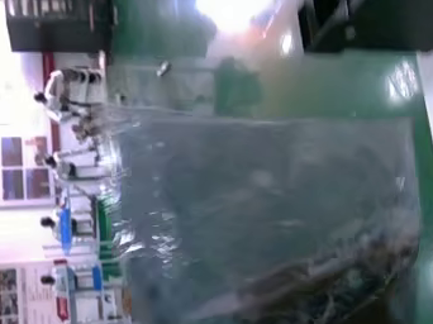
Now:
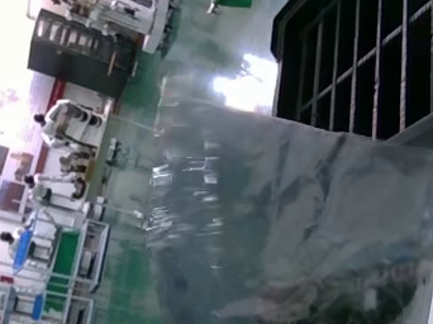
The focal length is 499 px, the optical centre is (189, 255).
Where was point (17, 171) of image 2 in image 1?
[35, 157]
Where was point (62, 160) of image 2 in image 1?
[75, 128]
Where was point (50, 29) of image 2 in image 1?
[20, 4]
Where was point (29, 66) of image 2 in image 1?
[13, 49]
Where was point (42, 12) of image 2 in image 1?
out of view
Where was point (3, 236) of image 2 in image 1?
[43, 222]
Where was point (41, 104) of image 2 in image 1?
[36, 83]
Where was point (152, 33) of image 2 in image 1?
out of view
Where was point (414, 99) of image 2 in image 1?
out of view
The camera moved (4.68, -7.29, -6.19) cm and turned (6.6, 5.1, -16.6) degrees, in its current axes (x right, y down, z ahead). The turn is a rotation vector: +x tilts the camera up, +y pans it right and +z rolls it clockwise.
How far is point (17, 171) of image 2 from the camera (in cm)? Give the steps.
Same point in image 1: (35, 157)
Lens distortion: small
With the camera's turn undone = (35, 157) rotated by (-6.6, -5.1, 16.6) degrees = (16, 167)
Disparity in y = 167 − 171 = -4 px, too small to triangulate
Depth ≈ 799.6 cm
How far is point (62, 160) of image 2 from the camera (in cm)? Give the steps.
Same point in image 1: (75, 128)
Lens distortion: small
With the camera's turn undone = (75, 128) rotated by (-6.6, -5.1, 16.6) degrees = (64, 152)
Disparity in y = 152 − 160 = -8 px, too small to triangulate
Depth ≈ 516.5 cm
